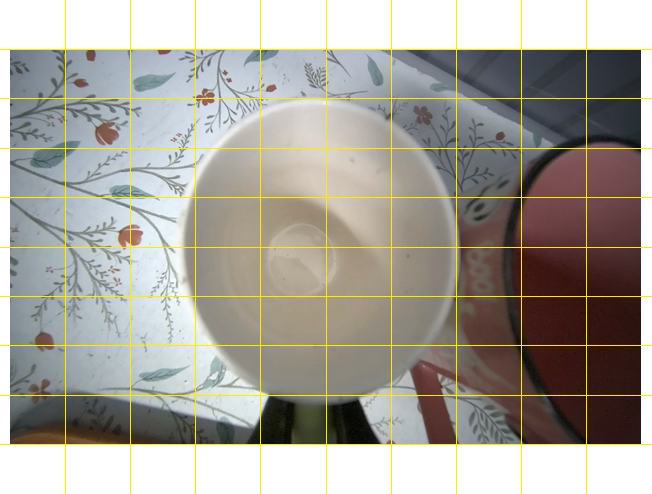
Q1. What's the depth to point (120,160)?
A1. 0.158 m.

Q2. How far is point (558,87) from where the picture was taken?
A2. 0.213 m.

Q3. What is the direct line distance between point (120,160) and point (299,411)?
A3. 0.192 m.

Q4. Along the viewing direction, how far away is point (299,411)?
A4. 0.069 m.

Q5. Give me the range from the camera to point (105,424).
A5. 0.133 m.

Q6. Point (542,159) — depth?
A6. 0.059 m.

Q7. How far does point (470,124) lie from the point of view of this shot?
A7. 0.207 m.

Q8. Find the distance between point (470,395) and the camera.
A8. 0.167 m.

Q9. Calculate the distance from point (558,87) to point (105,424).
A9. 0.443 m.

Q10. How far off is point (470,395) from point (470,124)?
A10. 0.218 m.

